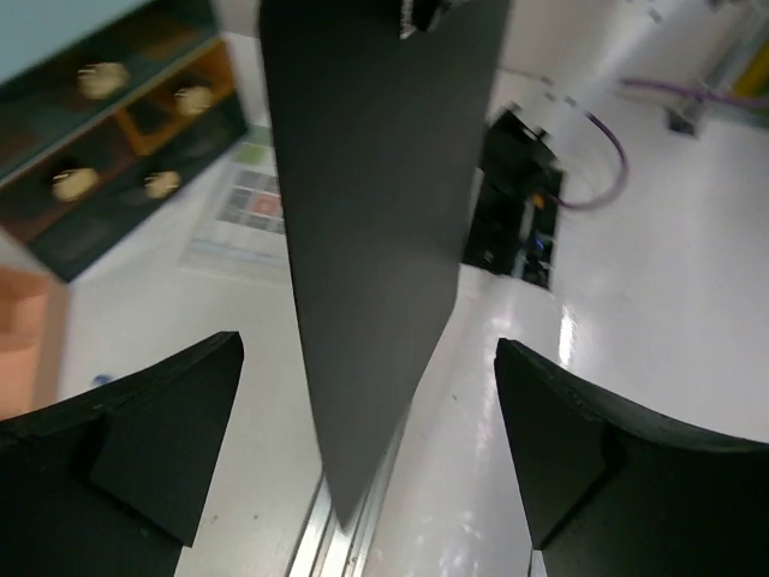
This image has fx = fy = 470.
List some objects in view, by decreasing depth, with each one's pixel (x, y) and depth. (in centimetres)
purple cable: [649, 84]; 72.4 cm
purple cable: [615, 190]; 66.7 cm
wooden drawer cabinet: [109, 214]; 56.4 cm
wooden drawer cabinet: [55, 186]; 48.6 cm

